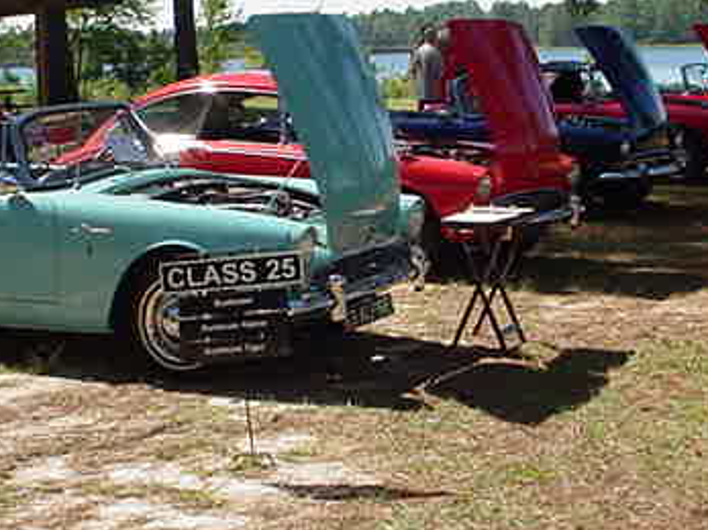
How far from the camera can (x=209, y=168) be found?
9.79m

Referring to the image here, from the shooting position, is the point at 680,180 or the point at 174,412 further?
the point at 680,180

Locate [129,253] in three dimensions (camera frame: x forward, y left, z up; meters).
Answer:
(6.66, 1.09, 0.05)

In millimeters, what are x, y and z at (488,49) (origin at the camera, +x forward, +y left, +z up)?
(9836, -964, 1540)

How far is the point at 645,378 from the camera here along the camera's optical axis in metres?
6.66

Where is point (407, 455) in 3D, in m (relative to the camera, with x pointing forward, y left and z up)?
(5.47, -0.21, -0.75)

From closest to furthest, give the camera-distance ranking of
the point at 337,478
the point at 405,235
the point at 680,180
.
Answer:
the point at 337,478, the point at 405,235, the point at 680,180

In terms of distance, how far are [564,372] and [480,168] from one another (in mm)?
2681

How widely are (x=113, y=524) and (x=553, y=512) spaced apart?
150 centimetres

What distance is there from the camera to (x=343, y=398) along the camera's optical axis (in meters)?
6.41

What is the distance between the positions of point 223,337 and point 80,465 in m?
0.93

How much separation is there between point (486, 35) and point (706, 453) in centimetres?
507

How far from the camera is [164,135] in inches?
400

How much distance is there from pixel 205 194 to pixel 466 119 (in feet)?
13.8

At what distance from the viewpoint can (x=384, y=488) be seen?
5.07m

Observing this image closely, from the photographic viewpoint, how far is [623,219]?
41.2 feet

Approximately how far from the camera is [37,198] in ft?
22.8

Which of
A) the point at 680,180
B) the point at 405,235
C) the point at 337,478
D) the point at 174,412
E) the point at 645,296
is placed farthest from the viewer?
the point at 680,180

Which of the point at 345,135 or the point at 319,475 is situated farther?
the point at 345,135

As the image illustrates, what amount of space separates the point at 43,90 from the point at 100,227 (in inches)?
729

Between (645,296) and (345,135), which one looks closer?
(345,135)

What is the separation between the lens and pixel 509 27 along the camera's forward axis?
1014 cm

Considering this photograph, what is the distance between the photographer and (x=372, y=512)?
4.79 metres
